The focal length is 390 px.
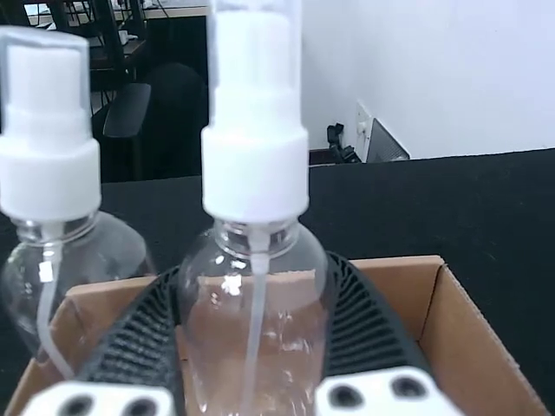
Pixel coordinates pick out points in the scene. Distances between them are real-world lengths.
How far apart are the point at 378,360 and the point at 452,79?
85.8cm

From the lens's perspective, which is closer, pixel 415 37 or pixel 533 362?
pixel 533 362

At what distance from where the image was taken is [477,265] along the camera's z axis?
22.5 cm

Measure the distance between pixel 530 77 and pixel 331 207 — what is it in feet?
1.81

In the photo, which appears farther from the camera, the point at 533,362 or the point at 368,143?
the point at 368,143

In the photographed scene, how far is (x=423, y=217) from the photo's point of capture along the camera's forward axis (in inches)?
10.22

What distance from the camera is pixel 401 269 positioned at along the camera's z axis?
0.538ft

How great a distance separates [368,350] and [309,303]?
0.02 meters

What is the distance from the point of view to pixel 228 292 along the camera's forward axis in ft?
0.34

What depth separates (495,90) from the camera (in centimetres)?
70.5

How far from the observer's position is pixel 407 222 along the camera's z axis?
0.26m

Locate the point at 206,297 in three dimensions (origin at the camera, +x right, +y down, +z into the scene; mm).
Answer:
(-18, 25, 105)

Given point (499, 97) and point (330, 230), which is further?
point (499, 97)

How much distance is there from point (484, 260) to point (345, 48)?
1239mm

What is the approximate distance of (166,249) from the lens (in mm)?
244

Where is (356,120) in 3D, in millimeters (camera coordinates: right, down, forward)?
(289, -287, 1358)

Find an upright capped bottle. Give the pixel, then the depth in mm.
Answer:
(218, 295), 104 mm

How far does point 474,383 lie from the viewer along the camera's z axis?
5.78 inches
